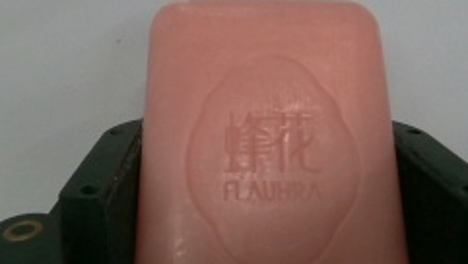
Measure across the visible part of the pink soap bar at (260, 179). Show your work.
True size ≈ 4.8 cm
Endpoints: (142, 179), (397, 179)
Apparent size = 397 - 142 = 255 px
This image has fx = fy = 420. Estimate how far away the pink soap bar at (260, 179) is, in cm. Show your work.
Depth = focal length * true size / apparent size = 420 * 4.8 / 255 = 7.9 cm
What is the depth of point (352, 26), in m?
0.09
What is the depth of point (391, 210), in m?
0.08
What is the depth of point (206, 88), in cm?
8.2
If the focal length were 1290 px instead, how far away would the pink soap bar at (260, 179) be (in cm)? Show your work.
Depth = focal length * true size / apparent size = 1290 * 4.8 / 255 = 24.3 cm
